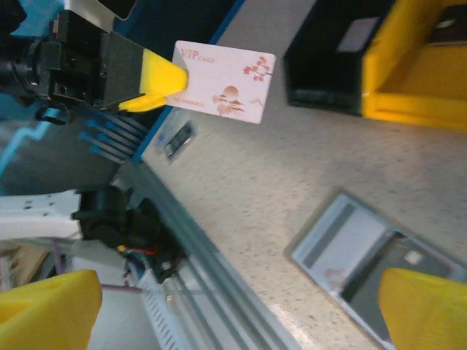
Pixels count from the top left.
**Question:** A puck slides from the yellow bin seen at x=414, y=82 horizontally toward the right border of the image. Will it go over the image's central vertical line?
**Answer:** No.

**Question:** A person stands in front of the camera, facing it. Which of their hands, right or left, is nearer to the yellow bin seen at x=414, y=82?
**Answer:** Left.

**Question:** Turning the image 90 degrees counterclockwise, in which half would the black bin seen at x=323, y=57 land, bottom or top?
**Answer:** Top.

